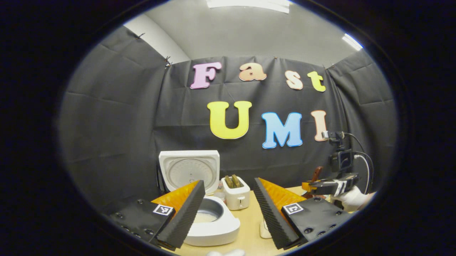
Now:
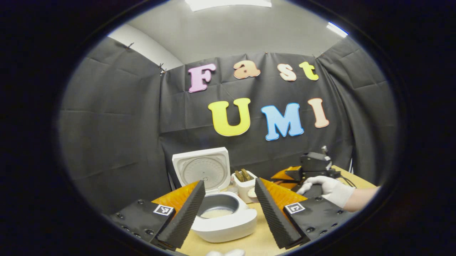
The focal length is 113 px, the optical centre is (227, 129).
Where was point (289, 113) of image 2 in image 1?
[290, 122]
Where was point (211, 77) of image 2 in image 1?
[215, 75]
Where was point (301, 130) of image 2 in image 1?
[300, 141]
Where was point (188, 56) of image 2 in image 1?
[196, 52]
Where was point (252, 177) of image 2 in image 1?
[241, 185]
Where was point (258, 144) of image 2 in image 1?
[253, 151]
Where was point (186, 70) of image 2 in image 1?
[191, 66]
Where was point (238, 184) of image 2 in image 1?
[226, 190]
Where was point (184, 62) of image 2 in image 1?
[191, 57]
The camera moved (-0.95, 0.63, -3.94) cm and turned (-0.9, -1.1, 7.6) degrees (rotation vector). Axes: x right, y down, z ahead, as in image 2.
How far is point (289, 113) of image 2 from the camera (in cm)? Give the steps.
Match in image 1: (290, 122)
Lens distortion: too large to triangulate
Depth by eye ≈ 88.2 cm
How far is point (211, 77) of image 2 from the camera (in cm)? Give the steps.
Match in image 1: (215, 75)
Lens distortion: too large to triangulate
Depth by eye ≈ 99.3 cm
